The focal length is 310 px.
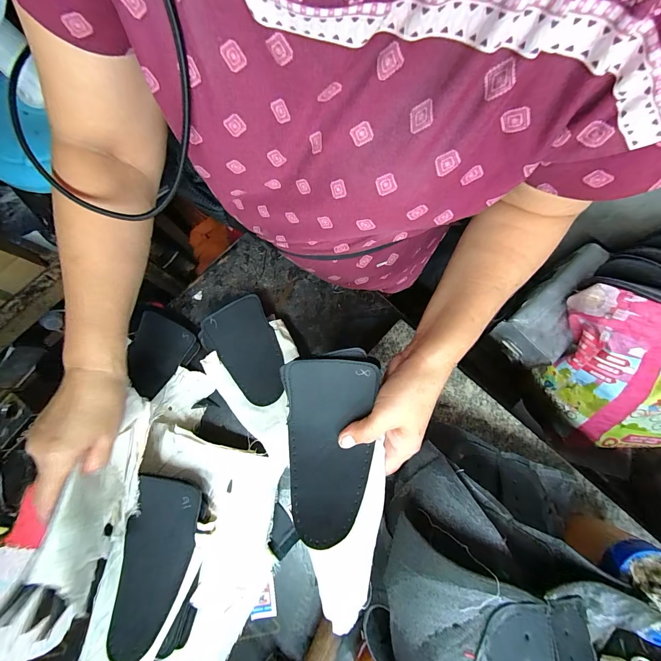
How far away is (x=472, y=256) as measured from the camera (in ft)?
0.967

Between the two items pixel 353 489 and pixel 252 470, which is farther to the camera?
pixel 252 470

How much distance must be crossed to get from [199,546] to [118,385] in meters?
0.199

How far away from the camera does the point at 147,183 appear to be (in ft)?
1.028

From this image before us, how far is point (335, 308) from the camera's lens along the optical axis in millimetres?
441

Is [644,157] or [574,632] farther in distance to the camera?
[574,632]

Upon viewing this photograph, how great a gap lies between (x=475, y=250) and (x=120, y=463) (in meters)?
0.452

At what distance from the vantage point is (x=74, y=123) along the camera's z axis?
9.77 inches

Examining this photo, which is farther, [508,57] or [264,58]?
[264,58]

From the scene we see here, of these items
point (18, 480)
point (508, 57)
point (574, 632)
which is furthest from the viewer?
point (18, 480)

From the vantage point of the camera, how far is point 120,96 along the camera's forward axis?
235 mm

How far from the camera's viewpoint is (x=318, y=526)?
256 mm

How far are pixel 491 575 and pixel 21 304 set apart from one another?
1.079 m

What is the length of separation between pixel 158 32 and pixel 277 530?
1.556 feet

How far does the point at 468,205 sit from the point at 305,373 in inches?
7.80

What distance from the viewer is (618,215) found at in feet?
1.875

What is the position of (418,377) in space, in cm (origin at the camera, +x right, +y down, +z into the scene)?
(7.5, 4.0, 26.2)

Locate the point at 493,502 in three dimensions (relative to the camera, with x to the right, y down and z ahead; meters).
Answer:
(0.153, 0.161, 0.286)

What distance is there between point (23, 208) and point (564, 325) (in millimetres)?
1143

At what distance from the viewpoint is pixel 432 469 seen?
0.969 ft

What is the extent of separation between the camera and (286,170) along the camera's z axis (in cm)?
24.9

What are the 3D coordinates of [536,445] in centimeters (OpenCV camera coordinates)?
(25.5, 14.2, 37.8)

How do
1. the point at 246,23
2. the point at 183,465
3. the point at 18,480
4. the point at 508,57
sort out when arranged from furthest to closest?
the point at 18,480, the point at 183,465, the point at 246,23, the point at 508,57
